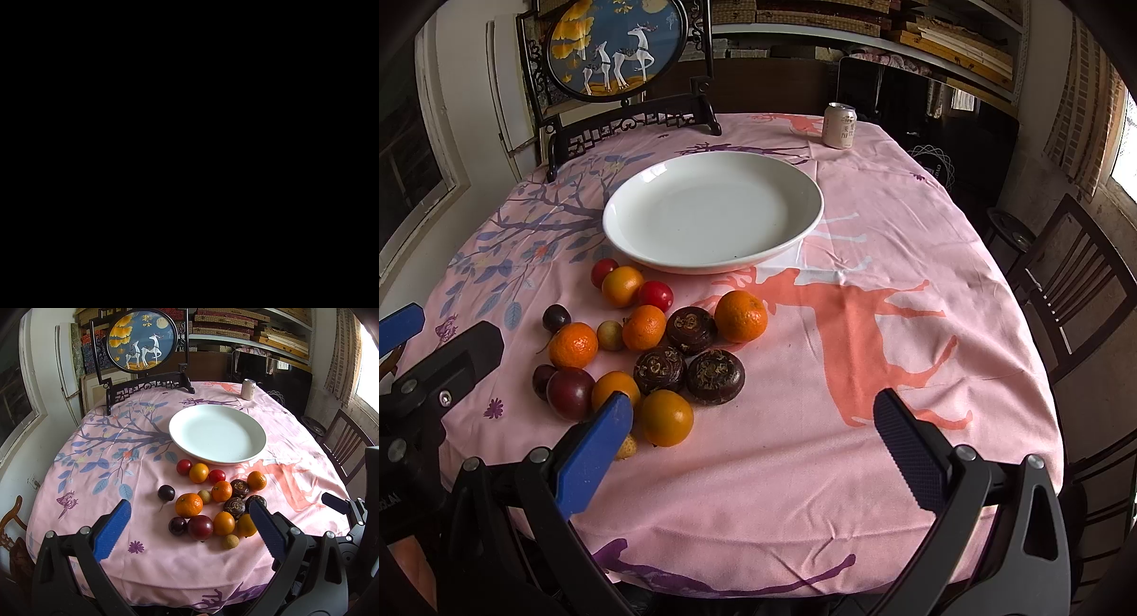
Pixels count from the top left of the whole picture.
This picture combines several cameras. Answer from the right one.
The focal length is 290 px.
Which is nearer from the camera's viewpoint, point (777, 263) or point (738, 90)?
point (777, 263)

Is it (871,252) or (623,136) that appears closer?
(871,252)

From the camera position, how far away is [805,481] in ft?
0.525

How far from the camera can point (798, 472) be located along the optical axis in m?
0.165

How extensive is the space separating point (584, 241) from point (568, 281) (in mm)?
73

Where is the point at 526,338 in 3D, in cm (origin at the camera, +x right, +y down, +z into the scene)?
(-22.8, 2.9, 22.6)

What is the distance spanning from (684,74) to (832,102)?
65.0 cm

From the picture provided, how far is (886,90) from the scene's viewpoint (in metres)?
2.178

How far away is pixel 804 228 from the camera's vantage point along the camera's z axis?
278mm

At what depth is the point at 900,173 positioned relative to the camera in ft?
1.390

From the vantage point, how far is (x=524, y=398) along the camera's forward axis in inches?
7.40

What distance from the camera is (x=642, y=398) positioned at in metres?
0.190

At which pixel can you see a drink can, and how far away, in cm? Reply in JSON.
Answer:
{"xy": [839, 126], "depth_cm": 46.2}

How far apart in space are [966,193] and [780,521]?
1.575 metres

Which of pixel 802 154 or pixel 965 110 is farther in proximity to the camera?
pixel 965 110

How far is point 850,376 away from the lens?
8.38 inches

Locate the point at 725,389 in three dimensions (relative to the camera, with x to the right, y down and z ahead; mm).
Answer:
(-19, 53, 190)

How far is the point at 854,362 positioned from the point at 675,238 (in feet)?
0.728

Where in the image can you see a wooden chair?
[1076,283]
